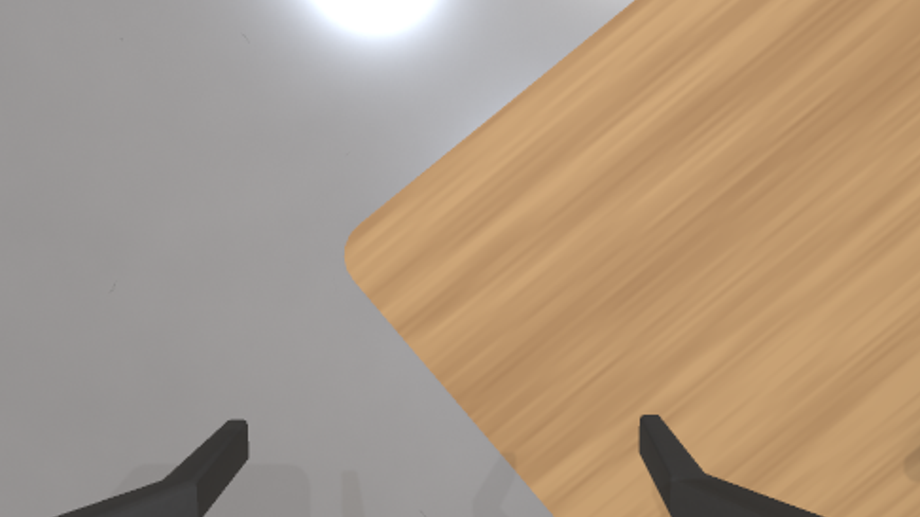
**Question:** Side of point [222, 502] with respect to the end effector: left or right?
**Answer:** left

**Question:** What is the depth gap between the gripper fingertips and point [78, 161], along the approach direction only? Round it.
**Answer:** 7 cm

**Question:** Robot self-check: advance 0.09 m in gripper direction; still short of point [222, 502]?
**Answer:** nope

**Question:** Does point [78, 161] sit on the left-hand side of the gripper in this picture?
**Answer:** yep

